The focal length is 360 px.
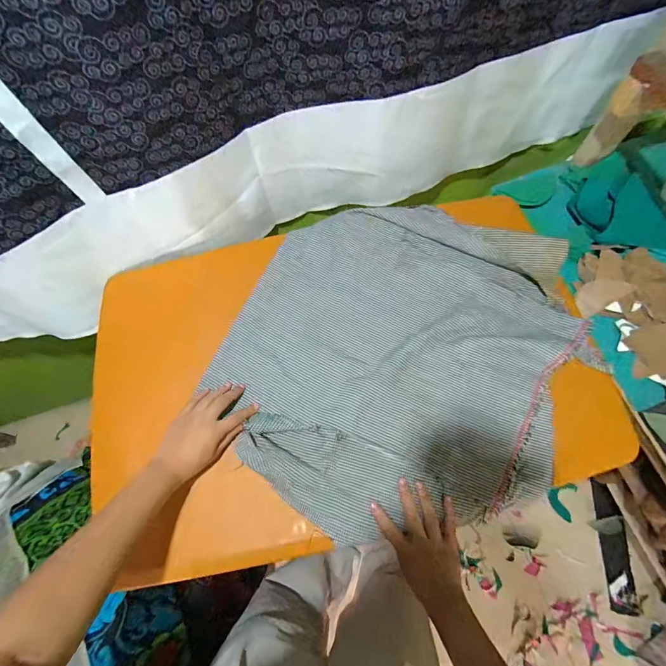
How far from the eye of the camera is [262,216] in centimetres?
68.9

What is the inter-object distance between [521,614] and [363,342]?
985 millimetres

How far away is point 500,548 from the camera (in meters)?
1.040

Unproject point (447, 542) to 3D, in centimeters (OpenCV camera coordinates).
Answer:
(14.2, 26.0, 44.2)

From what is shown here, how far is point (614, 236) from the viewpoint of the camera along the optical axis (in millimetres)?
678

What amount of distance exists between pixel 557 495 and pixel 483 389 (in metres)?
0.805

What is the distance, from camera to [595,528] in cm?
104.1

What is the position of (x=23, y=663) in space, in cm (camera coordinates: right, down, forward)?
(-21.8, 23.3, 25.1)

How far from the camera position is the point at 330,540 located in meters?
0.454

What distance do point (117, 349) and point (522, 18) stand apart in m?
0.811

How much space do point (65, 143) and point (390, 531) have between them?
61.1cm

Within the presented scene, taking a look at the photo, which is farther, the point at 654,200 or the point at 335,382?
the point at 654,200

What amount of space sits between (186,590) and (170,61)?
0.703 m

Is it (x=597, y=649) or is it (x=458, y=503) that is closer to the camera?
(x=458, y=503)

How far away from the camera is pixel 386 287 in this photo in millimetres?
581

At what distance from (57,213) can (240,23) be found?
33.3cm

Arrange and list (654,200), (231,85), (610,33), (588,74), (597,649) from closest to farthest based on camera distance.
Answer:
(231,85) → (610,33) → (588,74) → (654,200) → (597,649)

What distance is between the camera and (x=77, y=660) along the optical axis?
456mm

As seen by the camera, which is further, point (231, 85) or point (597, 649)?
point (597, 649)

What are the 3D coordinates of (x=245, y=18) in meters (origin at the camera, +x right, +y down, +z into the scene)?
(-0.098, -0.353, 0.399)

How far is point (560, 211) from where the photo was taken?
0.727 meters

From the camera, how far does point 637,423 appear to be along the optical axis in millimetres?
605

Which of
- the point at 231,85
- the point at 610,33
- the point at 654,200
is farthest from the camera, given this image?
the point at 654,200
